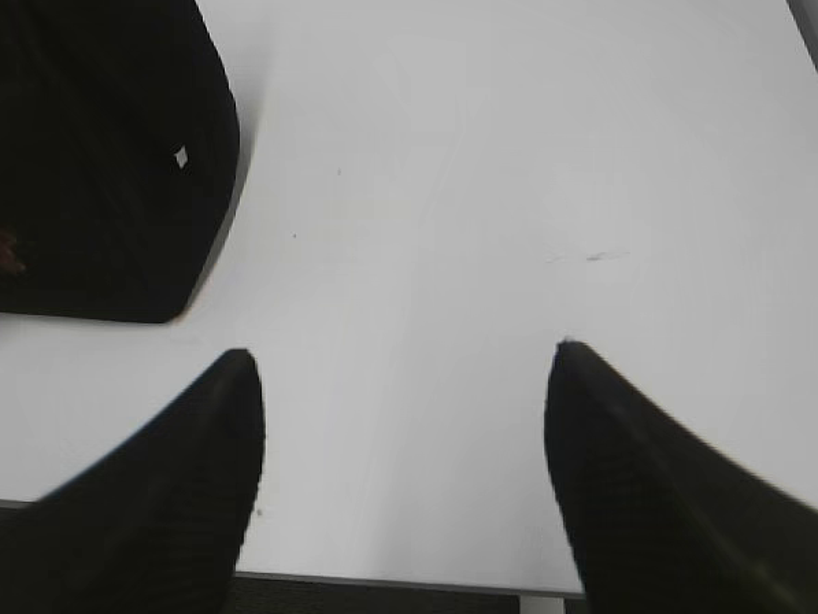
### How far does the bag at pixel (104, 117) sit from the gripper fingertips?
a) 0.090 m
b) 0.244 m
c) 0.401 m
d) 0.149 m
b

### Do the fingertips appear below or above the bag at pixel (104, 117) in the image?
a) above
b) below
b

